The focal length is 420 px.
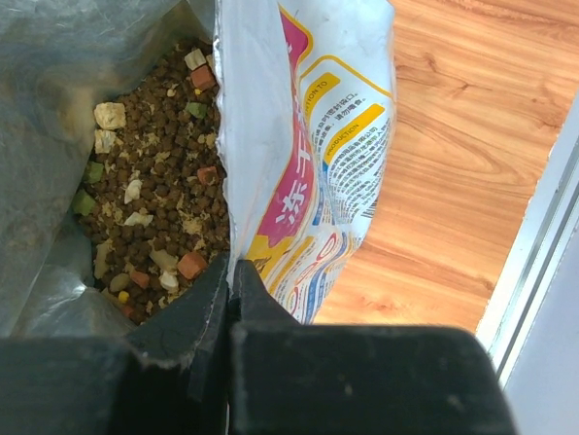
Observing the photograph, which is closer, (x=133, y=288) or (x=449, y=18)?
(x=133, y=288)

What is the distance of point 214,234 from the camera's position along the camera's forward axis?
30.0 centimetres

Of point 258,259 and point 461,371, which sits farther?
point 258,259

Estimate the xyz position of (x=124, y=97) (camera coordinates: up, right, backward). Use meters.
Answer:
(0.084, -0.115, -0.280)

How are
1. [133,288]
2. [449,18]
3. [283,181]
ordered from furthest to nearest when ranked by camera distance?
[449,18] > [133,288] > [283,181]

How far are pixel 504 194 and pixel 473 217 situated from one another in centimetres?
3.7

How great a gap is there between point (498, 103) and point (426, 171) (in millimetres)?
91

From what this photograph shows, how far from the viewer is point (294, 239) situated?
16.5cm

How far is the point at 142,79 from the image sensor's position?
0.277 m

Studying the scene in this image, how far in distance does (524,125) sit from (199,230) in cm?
32.6

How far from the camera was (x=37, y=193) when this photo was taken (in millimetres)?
204

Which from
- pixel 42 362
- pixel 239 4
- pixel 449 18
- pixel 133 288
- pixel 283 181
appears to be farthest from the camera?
pixel 449 18

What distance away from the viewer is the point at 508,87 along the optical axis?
1.343 ft

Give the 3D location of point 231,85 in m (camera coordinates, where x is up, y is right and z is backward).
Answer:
(0.034, -0.015, -0.106)

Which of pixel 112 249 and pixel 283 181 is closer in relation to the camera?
pixel 283 181

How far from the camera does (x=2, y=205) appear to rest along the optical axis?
17.6cm

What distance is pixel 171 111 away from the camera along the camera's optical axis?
0.934ft

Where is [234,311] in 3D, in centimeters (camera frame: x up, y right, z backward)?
(-2.2, -1.3, -9.7)

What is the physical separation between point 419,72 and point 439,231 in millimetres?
154

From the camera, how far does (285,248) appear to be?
0.522ft

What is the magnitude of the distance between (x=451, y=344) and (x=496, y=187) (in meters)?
0.435

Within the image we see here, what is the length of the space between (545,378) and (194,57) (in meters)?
0.484

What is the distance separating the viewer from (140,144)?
0.292 metres
